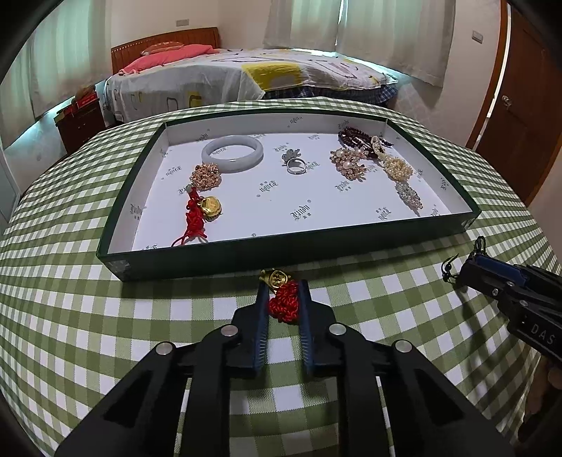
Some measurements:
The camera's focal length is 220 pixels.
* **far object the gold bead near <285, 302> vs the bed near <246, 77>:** bed
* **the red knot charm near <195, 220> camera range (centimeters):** 15.0
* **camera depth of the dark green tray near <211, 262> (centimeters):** 12.1
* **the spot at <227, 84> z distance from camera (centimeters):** 45.4
